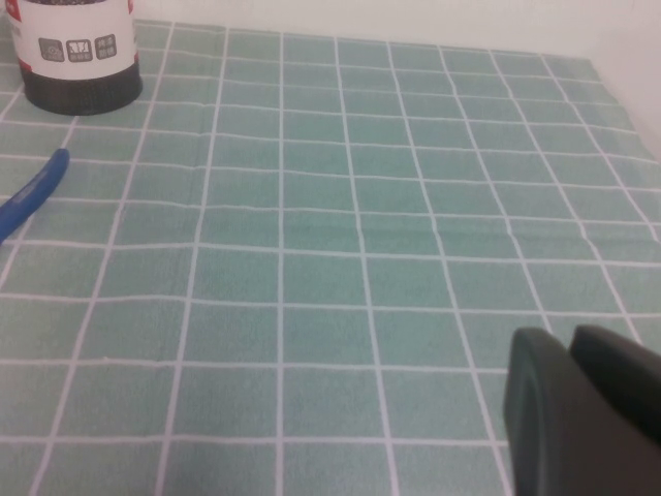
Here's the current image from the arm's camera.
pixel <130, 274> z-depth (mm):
321
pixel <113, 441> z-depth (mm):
252
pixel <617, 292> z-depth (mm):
352
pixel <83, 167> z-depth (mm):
385
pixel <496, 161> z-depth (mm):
444
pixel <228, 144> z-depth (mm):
422
